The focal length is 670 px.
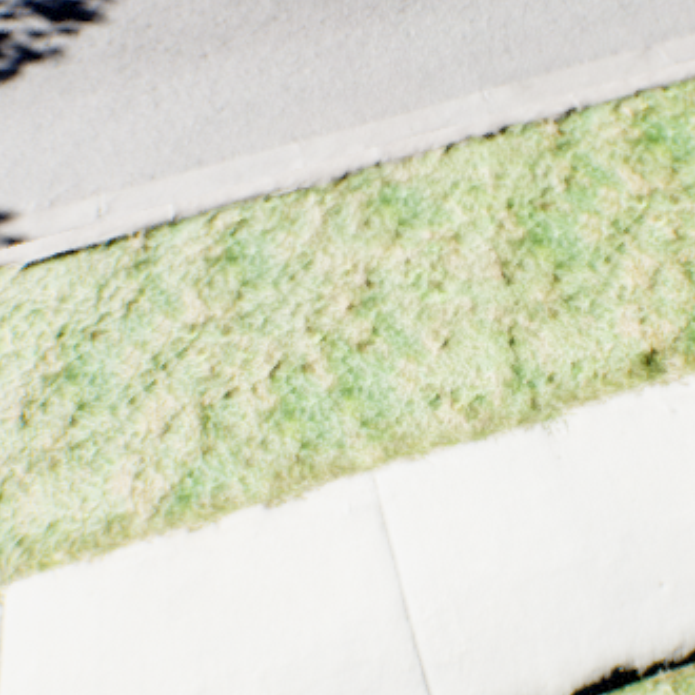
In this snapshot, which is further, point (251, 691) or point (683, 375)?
point (683, 375)

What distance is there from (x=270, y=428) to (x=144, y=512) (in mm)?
697

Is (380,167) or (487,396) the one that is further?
(380,167)

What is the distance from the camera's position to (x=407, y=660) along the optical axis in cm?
287

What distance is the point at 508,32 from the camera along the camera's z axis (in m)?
4.80

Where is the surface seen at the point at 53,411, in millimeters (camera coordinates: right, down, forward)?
(-1507, 326, 3851)

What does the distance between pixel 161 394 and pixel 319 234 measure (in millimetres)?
1262

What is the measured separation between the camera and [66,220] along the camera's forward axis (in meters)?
4.72

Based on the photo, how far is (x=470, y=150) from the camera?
416 cm

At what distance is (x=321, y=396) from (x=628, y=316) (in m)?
1.66

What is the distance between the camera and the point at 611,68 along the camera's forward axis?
443 cm

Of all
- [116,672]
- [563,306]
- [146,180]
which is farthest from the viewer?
[146,180]

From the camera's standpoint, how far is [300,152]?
4.61 metres

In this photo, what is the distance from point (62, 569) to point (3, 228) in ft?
8.06

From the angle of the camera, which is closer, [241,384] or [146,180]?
[241,384]

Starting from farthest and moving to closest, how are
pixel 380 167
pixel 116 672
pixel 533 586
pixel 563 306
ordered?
pixel 380 167 > pixel 563 306 > pixel 116 672 > pixel 533 586

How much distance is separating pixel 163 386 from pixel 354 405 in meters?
1.05

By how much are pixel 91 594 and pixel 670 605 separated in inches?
101

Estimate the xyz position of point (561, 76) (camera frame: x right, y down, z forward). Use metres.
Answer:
(1.51, -1.90, 4.48)

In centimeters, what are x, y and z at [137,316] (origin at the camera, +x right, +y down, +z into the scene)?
(-115, -18, 405)

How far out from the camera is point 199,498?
343 cm

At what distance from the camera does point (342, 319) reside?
3749 mm

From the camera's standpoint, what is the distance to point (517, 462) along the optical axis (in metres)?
3.16
